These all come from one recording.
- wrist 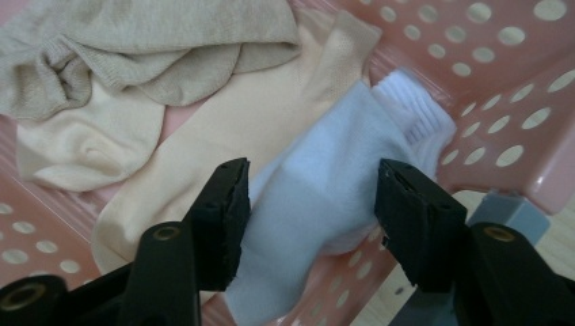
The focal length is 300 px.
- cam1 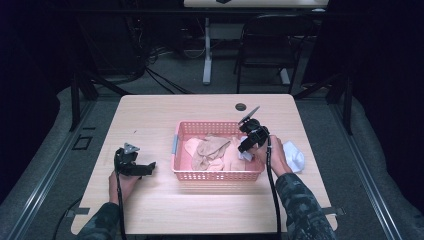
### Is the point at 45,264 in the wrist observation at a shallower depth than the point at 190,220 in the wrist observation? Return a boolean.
false

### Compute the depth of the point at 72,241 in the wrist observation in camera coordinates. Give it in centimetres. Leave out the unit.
15.5

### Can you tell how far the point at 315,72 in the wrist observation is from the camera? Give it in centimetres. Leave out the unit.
15.6

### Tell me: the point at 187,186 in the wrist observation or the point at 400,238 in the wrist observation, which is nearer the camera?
point at 400,238 in the wrist observation

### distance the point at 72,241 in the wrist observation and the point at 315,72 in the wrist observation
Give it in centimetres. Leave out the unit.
15.7

